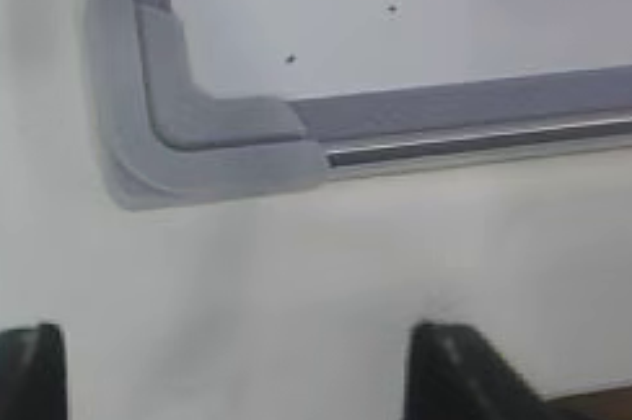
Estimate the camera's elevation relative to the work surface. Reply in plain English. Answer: It's 282 mm up.
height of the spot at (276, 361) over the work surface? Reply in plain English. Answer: Its height is 0 mm.
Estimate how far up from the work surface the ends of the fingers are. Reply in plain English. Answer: The tips are 159 mm up.
